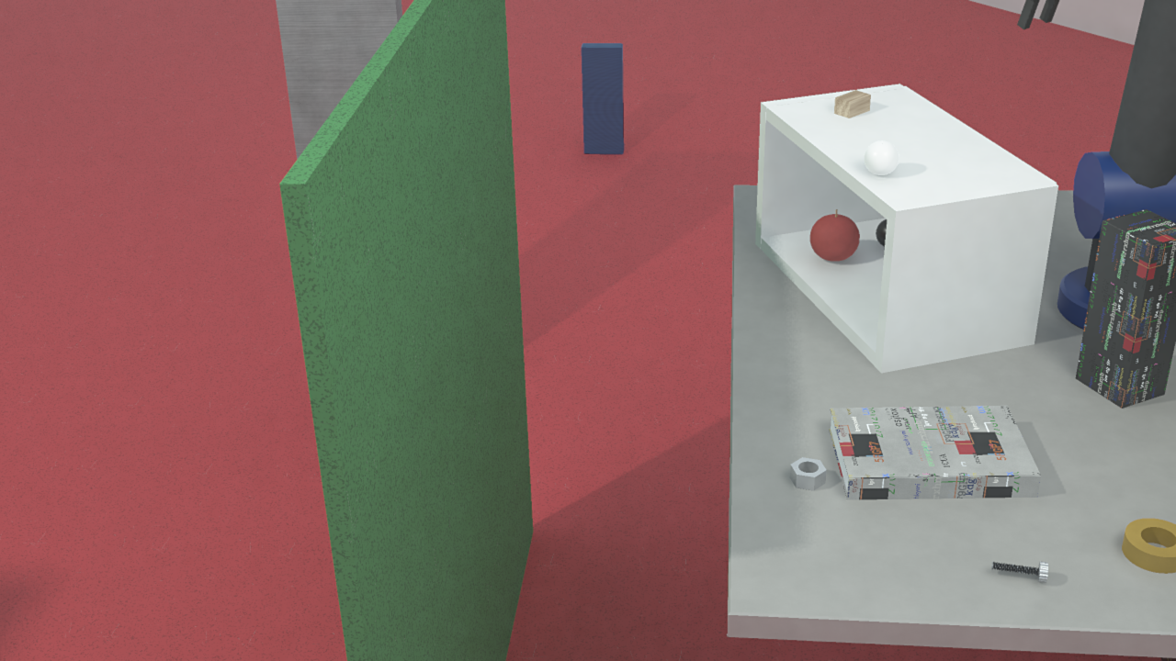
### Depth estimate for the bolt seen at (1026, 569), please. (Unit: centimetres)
129 cm

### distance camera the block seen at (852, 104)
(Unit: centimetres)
177 cm

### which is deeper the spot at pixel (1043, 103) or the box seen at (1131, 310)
the spot at pixel (1043, 103)

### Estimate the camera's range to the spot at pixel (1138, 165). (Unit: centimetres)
159 cm

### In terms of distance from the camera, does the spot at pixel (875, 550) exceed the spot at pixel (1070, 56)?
nope

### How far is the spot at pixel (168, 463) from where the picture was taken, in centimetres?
271 cm

